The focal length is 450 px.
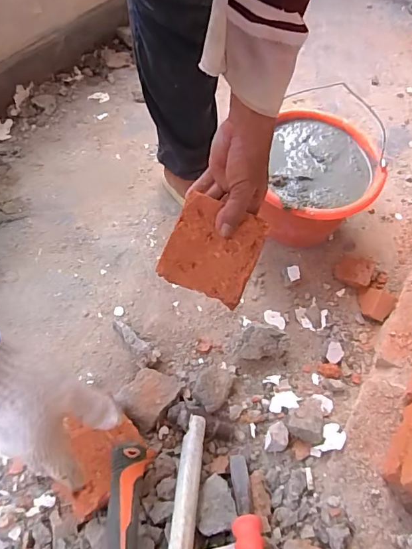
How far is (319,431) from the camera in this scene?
0.60m

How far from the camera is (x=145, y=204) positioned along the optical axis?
0.86m

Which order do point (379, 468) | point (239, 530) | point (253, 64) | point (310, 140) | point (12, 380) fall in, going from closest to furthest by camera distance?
point (12, 380) → point (253, 64) → point (239, 530) → point (379, 468) → point (310, 140)

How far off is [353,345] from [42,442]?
1.603ft

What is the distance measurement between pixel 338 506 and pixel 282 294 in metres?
0.33

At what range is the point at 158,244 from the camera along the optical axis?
809 millimetres

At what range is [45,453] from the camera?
392 mm

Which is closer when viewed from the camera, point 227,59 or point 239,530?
point 227,59

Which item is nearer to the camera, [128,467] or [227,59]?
[227,59]

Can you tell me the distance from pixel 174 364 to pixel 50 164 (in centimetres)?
49.8

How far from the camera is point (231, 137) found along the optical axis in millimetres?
469

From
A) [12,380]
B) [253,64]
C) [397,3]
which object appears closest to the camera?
[12,380]

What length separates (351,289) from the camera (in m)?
0.77

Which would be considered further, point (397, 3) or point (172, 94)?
point (397, 3)

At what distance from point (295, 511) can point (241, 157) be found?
42.0 cm

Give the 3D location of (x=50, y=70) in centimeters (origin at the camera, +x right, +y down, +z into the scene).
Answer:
(-35.4, -47.3, 102.9)

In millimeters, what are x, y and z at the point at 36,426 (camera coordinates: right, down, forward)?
(-133, 118, 375)

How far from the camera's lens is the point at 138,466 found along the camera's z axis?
20.52 inches

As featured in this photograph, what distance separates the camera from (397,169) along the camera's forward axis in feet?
3.10

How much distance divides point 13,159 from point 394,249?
2.500 feet

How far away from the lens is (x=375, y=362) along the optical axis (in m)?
0.68

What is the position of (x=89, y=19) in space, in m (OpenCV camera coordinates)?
(-0.276, -0.616, 1.061)

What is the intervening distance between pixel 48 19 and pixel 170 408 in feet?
2.84
